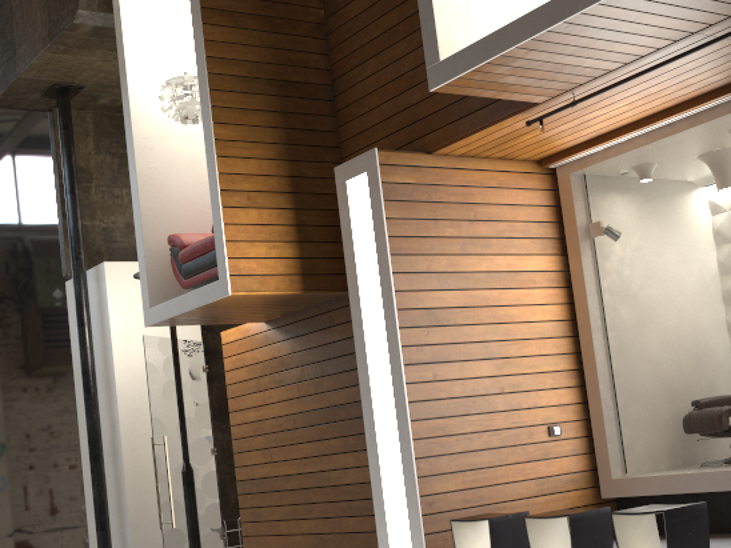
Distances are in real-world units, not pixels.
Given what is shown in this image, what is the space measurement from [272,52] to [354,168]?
149 cm

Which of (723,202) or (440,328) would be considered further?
(723,202)

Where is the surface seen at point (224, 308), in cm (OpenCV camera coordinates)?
(-115, 29, 980)

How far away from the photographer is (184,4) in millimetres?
11086

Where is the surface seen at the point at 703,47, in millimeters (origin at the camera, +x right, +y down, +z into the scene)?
(1971, -1322, 6838)

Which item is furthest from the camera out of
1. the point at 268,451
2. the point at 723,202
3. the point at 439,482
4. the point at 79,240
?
the point at 79,240

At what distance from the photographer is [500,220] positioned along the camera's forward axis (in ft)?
30.2

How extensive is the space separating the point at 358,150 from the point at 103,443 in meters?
4.81

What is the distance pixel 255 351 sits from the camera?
439 inches

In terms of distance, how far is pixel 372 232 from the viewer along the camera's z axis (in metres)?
8.67

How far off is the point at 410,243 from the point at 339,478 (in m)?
2.43

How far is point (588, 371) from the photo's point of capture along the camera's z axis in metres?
9.28

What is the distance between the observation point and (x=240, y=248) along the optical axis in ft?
30.3

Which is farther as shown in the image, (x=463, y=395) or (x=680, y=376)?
(x=680, y=376)

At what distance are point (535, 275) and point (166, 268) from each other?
3.30m

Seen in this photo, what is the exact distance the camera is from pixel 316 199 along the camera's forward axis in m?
9.70

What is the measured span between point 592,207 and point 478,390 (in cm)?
190

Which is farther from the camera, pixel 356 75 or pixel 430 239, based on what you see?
pixel 356 75

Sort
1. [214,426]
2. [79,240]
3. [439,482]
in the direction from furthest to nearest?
[214,426] → [79,240] → [439,482]

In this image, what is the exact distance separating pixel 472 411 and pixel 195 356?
4.69m

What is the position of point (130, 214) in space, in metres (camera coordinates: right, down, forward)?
(-2.64, -0.67, 13.53)

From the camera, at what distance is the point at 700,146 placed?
29.5ft

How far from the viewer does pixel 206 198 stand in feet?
35.5
